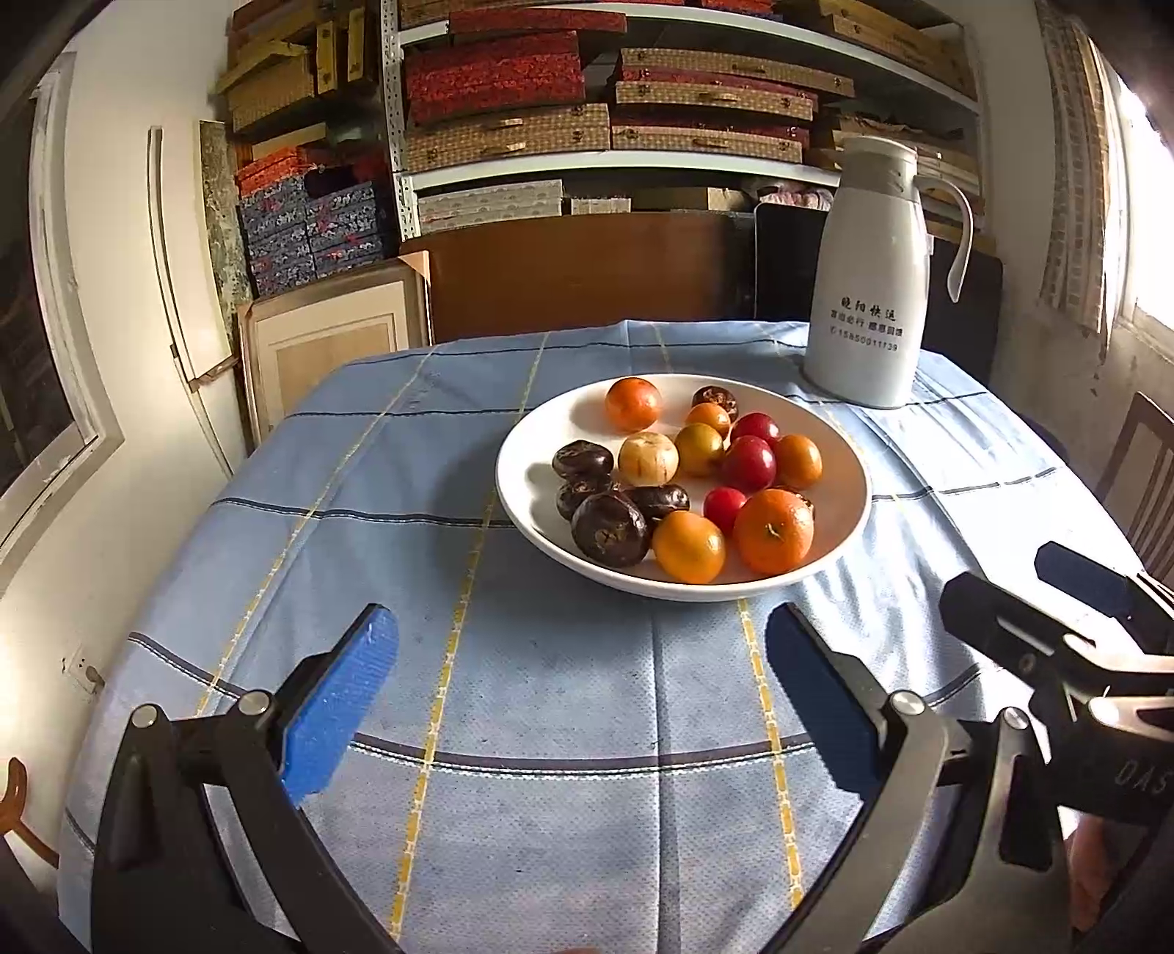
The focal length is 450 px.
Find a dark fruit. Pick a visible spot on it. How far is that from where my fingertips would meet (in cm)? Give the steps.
Where the fingertips would meet: at (580, 601), depth: about 13.1 cm
Dark fruit: at (613, 534), depth: about 23.4 cm
Forward = object depth - fingertip depth = 23.4 - 13.1 = 10.3 cm
Right of the fingertips: about 1.7 cm
Down from the fingertips: about -0.8 cm
Straight-line distance = sqrt(forward^2 + right^2 + down^2) = sqrt(10.3^2 + 1.7^2 + (-0.8)^2) = 10.5 cm
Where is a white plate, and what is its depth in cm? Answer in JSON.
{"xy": [527, 481], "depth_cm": 30.6}
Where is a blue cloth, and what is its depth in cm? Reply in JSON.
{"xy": [572, 763], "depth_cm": 17.1}
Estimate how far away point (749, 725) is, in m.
0.177
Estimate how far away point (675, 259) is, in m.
1.071
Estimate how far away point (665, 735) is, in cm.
17.9
